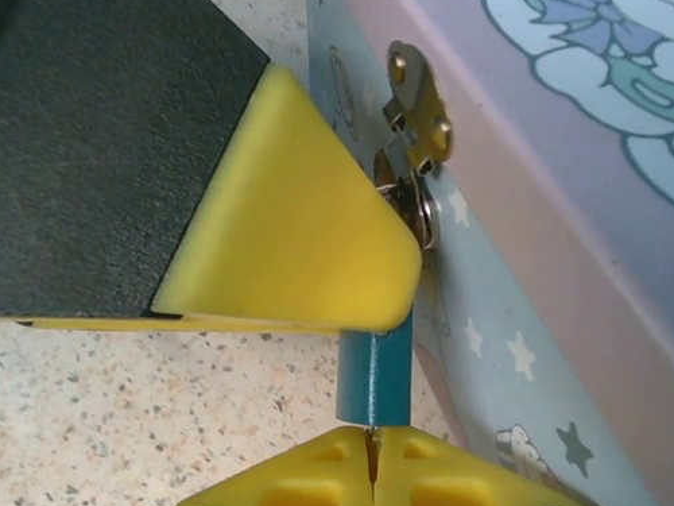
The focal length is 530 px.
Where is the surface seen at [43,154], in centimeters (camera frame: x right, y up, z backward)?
(-3.2, 1.1, -6.0)

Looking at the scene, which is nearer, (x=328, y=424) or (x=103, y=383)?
(x=328, y=424)

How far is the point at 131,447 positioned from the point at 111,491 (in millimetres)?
13

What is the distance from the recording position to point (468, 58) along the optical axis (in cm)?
6.6

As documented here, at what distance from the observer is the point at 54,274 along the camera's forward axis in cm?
5.9

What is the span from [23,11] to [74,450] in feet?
0.496

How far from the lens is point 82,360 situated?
0.190 metres

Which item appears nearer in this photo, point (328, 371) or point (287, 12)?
point (328, 371)

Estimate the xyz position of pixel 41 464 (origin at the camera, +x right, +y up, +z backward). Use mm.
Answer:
(-95, -68, -173)

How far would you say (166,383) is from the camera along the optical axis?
17.6cm

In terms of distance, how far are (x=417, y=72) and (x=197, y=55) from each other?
0.029 meters

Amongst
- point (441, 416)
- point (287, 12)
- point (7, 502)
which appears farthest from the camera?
point (287, 12)

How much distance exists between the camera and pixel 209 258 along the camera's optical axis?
0.201ft

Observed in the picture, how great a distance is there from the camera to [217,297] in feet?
0.204

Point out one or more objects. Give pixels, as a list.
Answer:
- brass hasp [418,104]

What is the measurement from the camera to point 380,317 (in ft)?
0.268

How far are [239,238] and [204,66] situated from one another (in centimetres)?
2.1

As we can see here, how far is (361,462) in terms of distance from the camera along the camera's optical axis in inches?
3.00
